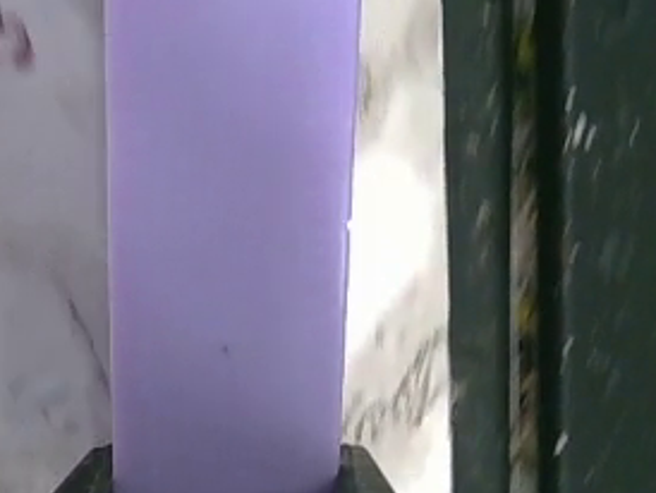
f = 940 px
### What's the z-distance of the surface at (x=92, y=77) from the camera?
It's 0.157 m away.

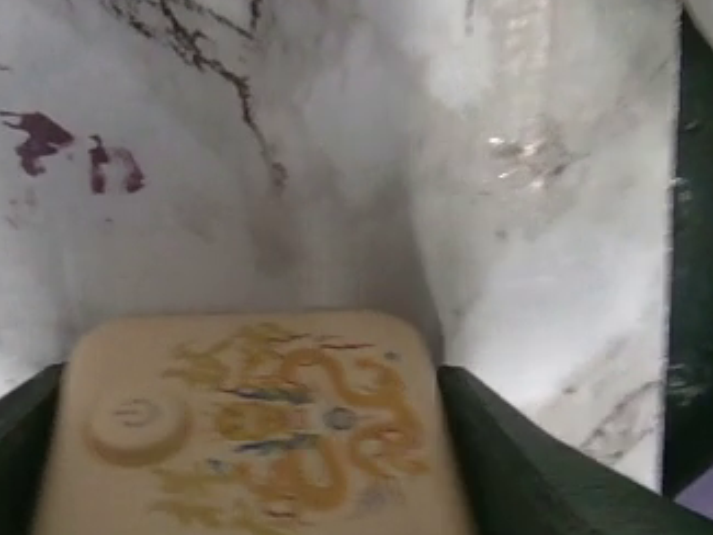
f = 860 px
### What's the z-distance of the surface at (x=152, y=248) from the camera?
It's 0.135 m away.

